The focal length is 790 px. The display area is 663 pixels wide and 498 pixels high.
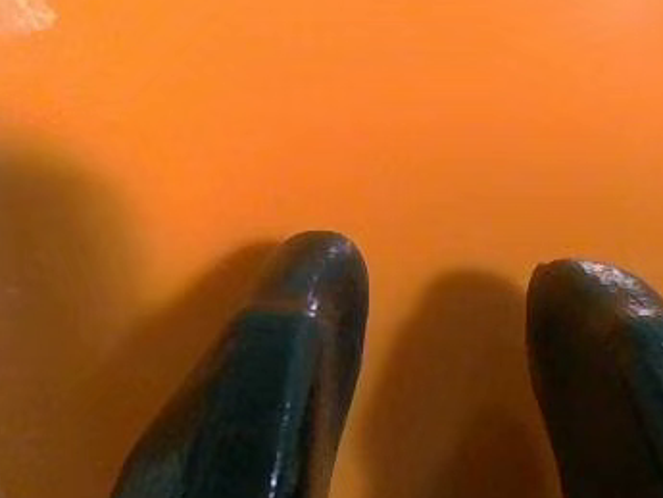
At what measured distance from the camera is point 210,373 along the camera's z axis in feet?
0.224

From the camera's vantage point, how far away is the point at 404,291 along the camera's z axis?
0.360 feet

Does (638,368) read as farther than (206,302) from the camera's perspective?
No

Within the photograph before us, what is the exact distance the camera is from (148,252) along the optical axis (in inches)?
4.36

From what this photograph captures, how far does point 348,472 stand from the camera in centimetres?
9.3

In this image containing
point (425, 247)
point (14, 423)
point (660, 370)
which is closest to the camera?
point (660, 370)

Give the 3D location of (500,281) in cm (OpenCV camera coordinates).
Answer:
(2.4, 0.5, 11.3)

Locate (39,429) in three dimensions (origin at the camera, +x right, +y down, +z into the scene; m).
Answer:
(-0.034, 0.021, 0.094)

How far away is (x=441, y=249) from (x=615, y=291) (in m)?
0.037

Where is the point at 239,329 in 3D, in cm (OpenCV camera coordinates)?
(-0.8, 0.7, 7.2)

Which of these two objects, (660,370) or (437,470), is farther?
(437,470)

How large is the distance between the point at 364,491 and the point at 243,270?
3.5cm

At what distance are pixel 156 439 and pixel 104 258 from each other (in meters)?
0.049

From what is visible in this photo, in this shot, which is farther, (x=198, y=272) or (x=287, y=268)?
(x=198, y=272)

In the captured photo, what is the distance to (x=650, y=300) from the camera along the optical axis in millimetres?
80

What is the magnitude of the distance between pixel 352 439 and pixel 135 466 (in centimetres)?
3.6

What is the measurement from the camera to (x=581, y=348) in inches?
3.13

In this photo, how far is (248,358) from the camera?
0.069m

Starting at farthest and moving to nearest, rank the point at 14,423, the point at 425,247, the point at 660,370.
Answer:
the point at 425,247, the point at 14,423, the point at 660,370

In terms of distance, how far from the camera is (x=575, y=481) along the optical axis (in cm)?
8.0

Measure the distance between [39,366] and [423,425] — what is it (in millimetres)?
48

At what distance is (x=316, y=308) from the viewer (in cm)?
7.7
